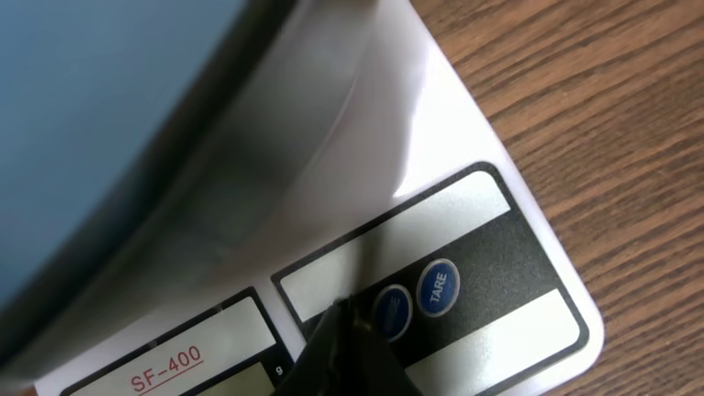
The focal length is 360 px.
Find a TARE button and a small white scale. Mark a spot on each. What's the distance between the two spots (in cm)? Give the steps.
TARE button: pixel (439, 287), depth ≈ 9.6 cm
Small white scale: pixel (462, 131), depth ≈ 9.9 cm
Offset in the image plane ≈ 4.3 cm
Depth offset = 9.9 - 9.6 = 0.3 cm
Total distance = √(offset in the image plane² + depth offset²) = √(4.3² + 0.3²) = 4.3 cm
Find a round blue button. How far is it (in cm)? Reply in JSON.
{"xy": [392, 311], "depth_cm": 9.7}
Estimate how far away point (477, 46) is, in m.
0.123
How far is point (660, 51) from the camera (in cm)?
11.4
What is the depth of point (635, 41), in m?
0.115
